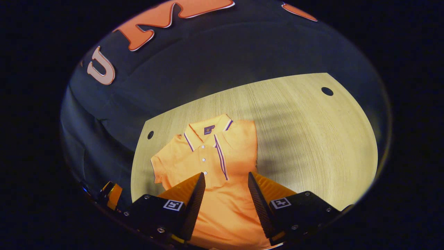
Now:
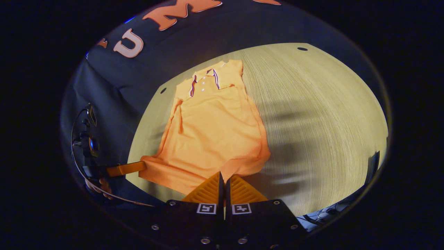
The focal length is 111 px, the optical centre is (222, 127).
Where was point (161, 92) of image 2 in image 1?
[148, 134]
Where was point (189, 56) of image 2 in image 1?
[178, 90]
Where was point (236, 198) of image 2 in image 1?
on the gripper
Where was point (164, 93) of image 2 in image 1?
[152, 140]
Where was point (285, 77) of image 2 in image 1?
[310, 173]
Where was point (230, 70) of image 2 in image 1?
[241, 143]
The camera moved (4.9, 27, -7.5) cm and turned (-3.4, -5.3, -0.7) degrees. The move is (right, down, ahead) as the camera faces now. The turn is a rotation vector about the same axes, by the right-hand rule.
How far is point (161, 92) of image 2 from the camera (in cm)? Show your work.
Same point in image 1: (148, 134)
Lens distortion: too large to triangulate
Estimated depth: about 61.7 cm
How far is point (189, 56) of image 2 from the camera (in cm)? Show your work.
Same point in image 1: (178, 90)
Lens distortion: too large to triangulate
Estimated depth: about 51.2 cm
